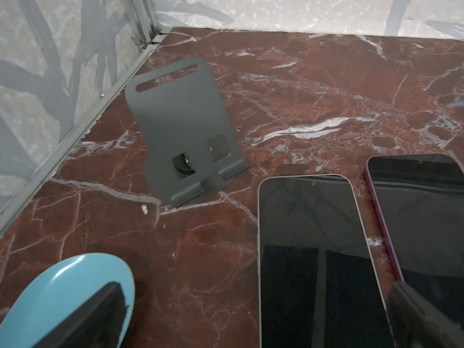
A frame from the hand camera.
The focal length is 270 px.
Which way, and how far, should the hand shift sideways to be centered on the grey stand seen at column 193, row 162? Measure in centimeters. Left by 4.3 cm.
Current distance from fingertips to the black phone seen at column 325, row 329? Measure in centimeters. 7.8 cm.
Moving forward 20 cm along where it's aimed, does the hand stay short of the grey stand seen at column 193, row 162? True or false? False.
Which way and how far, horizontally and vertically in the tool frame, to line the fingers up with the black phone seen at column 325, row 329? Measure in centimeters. Right by 3.9 cm / down by 6.2 cm.
